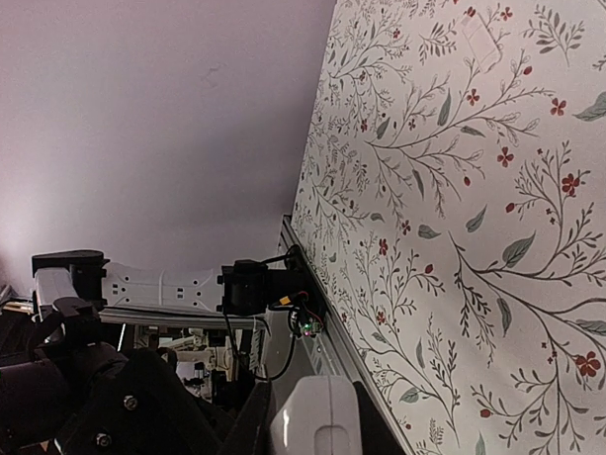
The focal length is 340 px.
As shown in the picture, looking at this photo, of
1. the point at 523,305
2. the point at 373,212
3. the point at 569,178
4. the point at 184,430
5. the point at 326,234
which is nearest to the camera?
the point at 184,430

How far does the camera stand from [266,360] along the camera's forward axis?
84.3cm

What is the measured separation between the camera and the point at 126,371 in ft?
0.396

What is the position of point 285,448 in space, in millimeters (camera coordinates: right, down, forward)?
(-4, 47, 61)

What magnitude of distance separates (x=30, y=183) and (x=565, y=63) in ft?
2.904

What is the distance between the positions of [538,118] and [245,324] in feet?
2.656

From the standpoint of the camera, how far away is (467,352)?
225mm

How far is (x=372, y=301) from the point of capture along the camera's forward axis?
37.1 cm

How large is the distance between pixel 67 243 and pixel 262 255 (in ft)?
1.565

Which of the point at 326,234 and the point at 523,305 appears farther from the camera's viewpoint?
the point at 326,234

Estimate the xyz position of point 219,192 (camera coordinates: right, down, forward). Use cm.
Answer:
(-17.8, -7.5, 70.5)

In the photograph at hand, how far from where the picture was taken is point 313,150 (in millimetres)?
601

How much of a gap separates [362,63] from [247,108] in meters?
0.287

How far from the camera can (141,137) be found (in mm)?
614

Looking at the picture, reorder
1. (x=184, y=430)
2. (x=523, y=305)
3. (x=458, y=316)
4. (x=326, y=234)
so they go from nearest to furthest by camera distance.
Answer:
1. (x=184, y=430)
2. (x=523, y=305)
3. (x=458, y=316)
4. (x=326, y=234)

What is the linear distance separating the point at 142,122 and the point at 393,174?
51.2 cm

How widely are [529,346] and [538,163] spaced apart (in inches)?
4.60

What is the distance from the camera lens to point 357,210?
0.425m

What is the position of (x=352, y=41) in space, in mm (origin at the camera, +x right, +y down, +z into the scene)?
(76, -287, 463)

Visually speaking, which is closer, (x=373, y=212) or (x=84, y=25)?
(x=373, y=212)

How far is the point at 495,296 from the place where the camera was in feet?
0.677

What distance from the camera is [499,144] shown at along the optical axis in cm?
21.0

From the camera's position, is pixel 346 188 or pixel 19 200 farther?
pixel 19 200
